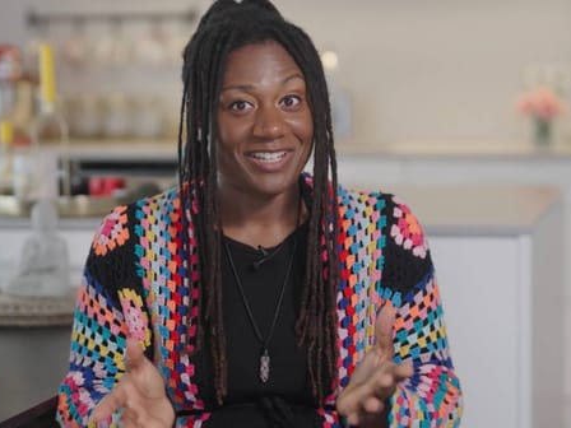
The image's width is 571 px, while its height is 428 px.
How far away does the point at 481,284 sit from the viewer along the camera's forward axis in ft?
9.18

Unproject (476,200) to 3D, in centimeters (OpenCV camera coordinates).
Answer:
(47, -3, 338)

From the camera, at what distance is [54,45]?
596cm

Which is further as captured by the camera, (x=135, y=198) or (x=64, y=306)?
(x=135, y=198)

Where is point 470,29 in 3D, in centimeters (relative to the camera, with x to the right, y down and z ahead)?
(75, -74, 558)

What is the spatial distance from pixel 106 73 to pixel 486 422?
353 centimetres

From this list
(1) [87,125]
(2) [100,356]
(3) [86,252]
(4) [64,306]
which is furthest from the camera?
(1) [87,125]

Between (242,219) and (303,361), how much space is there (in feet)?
0.68

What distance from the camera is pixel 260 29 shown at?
180 centimetres

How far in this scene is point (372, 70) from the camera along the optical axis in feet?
18.7

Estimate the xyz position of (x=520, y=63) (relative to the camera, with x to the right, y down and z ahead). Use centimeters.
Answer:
(94, -60, 554)

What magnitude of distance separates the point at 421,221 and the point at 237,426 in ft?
3.94

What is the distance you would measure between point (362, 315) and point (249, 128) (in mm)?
303

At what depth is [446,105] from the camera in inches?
223

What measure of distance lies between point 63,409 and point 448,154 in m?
3.32

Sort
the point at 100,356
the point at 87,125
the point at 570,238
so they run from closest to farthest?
the point at 100,356 → the point at 570,238 → the point at 87,125

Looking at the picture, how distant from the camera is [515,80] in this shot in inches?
219

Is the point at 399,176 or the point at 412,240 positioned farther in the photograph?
the point at 399,176

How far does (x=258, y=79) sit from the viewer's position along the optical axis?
1773 mm

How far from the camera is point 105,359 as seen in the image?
1.84 metres

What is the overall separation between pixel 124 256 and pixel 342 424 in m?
0.37

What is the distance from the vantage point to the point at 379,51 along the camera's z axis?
5681mm

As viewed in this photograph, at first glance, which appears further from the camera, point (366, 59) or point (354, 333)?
point (366, 59)
